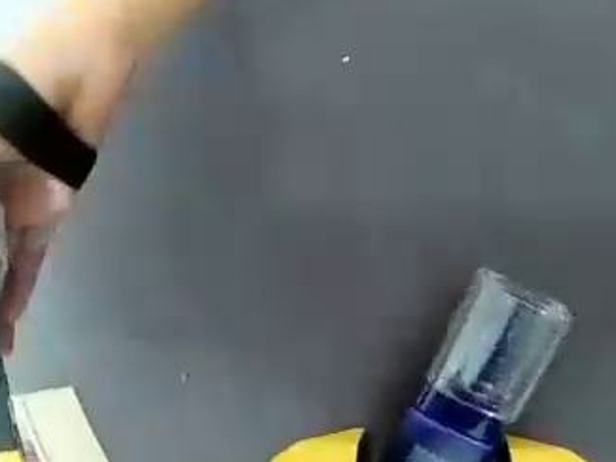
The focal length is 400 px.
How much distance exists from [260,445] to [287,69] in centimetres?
15.2

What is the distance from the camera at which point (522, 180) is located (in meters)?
0.102

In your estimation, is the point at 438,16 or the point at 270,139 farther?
the point at 270,139

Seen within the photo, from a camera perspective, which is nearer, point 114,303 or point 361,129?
point 361,129

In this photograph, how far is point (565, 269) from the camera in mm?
94

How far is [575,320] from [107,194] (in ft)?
0.796

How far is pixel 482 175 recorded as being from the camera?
0.355ft

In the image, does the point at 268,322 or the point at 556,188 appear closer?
the point at 556,188

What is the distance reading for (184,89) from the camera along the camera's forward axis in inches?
7.33

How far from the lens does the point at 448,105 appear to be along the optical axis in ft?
0.377

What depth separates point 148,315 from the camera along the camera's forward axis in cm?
19.3

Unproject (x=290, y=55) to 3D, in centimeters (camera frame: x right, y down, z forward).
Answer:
(-1.0, -6.9, 15.1)

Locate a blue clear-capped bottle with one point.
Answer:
[455,417]

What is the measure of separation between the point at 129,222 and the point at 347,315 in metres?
0.138

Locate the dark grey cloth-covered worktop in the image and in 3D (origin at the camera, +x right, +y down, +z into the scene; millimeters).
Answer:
(436, 161), at (38, -21, 116)

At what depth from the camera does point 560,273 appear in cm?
9.4

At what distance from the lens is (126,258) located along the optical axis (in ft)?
0.677

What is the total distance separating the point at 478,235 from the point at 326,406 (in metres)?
0.080

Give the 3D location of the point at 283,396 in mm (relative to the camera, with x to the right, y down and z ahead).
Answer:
(-12, 62, 144)
